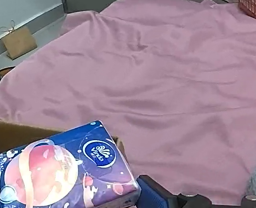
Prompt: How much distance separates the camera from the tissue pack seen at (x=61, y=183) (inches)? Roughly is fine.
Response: 5 inches.

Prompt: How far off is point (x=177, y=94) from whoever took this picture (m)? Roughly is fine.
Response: 0.39 meters.

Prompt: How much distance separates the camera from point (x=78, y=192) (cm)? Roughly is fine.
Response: 12 centimeters.

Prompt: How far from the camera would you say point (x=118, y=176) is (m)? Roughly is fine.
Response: 0.13 meters.

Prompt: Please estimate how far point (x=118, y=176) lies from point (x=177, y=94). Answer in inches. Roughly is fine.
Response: 11 inches.

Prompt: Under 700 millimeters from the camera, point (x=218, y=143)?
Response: Yes.

